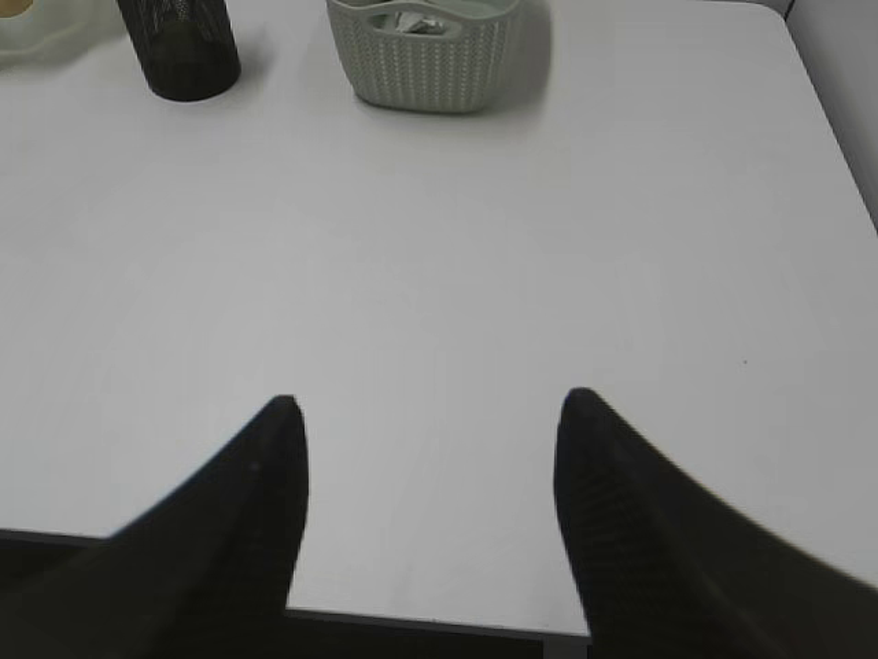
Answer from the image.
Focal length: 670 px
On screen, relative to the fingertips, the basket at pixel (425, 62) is higher.
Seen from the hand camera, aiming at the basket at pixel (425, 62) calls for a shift up.
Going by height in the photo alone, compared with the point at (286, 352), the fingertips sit lower.
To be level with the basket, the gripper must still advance 42.0 cm.
